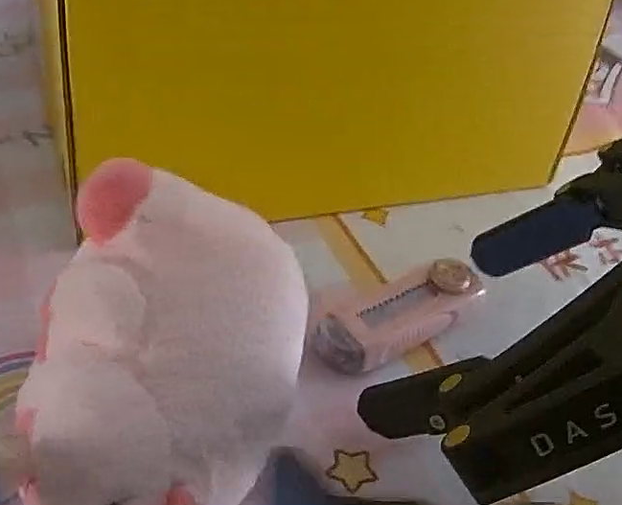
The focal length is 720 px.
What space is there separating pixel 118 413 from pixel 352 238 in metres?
0.186

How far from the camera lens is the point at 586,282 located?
0.310m

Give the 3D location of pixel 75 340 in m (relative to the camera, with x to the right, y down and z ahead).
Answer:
(-0.046, 0.017, 0.134)

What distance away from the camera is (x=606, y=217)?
0.776 ft

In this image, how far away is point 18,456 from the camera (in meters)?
0.122

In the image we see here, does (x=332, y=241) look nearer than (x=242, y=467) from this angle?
No

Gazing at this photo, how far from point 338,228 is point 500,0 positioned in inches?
4.64

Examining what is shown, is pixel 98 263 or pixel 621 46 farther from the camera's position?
pixel 621 46

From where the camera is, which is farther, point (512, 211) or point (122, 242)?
point (512, 211)

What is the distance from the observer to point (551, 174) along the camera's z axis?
1.167 ft

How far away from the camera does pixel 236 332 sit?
142mm

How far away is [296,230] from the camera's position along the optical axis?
0.301 m

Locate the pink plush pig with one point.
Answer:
(172, 378)

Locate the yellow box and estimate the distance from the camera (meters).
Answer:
(325,81), 0.260 meters

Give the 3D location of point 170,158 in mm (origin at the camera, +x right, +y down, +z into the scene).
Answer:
(-51, -35, 257)

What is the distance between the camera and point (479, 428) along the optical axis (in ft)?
0.513

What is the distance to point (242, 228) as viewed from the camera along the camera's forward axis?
0.150 metres

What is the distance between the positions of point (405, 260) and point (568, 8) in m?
0.131

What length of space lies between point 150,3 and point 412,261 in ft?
0.492
